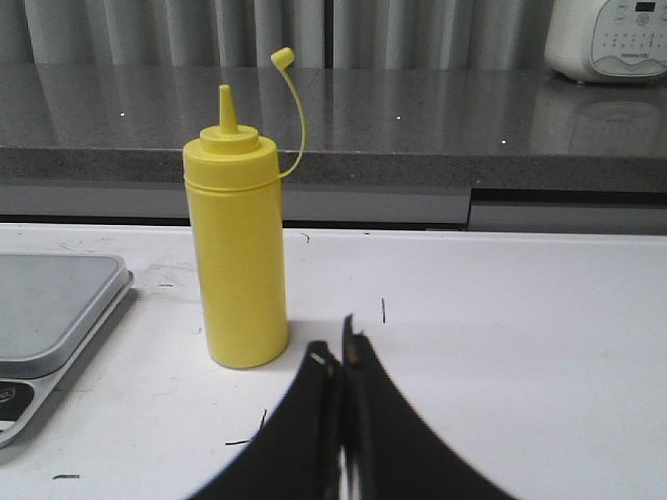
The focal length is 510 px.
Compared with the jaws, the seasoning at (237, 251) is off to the left.
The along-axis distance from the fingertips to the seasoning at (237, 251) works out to nine inches.
